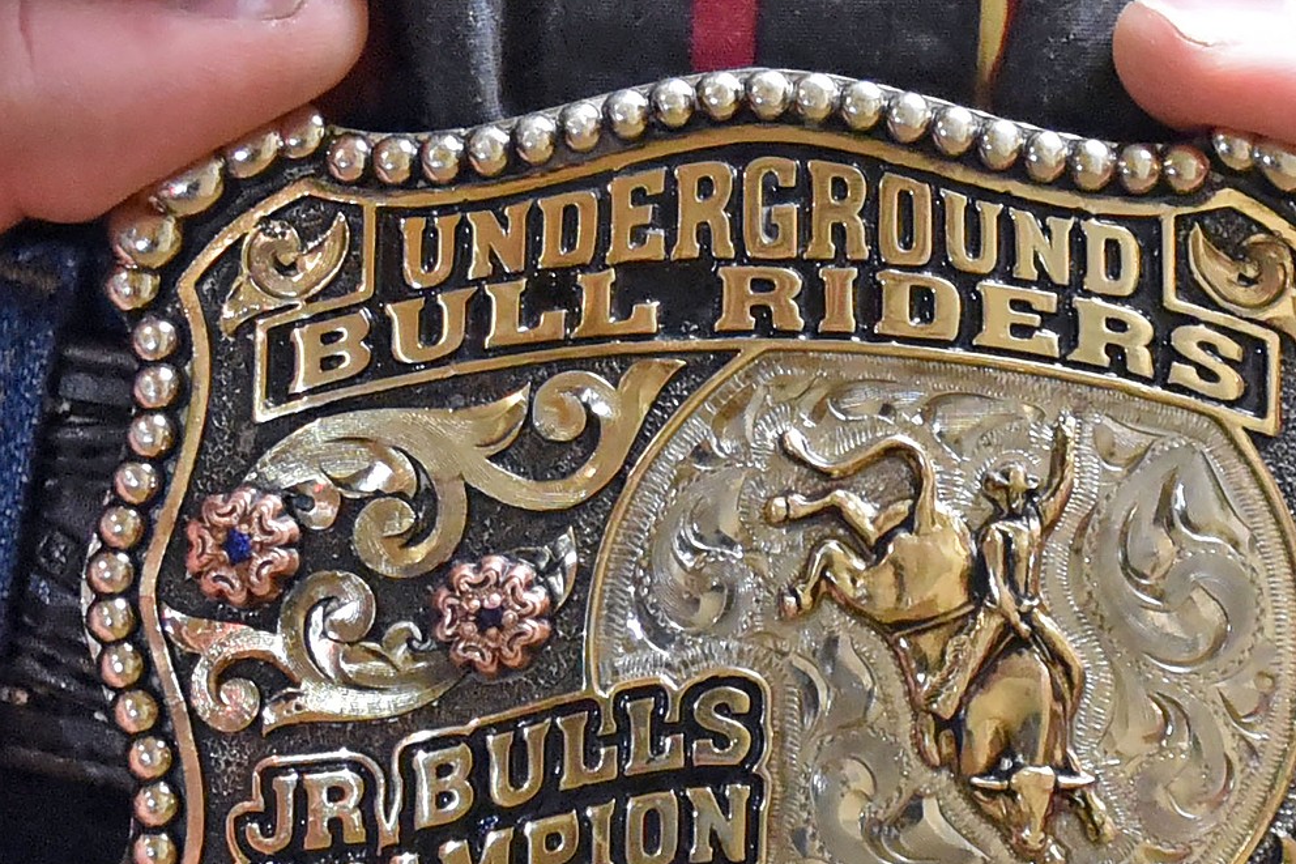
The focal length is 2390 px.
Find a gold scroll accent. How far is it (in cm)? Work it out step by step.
Pixel: (456, 462)
Edge pixels: (263, 485), (682, 366)
Size in pixels = sqrt((682 - 263)^2 + (485 - 366)^2) = 436 px
Real size ≈ 3.7 cm
Distance = focal length * real size / size in pixels = 2390 * 3.7 / 436 = 20.3 cm
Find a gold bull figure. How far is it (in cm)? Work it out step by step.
Pixel: (962, 625)
Edge pixels: (865, 446), (1062, 863)
Size in pixels = sqrt((1062 - 865)^2 + (863 - 446)^2) = 461 px
Real size ≈ 3.9 cm
Distance = focal length * real size / size in pixels = 2390 * 3.9 / 461 = 20.2 cm
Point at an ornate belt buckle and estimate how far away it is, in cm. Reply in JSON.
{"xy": [766, 604], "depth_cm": 20.2}
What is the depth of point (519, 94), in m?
0.214
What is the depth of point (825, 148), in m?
0.201
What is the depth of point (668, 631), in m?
0.202
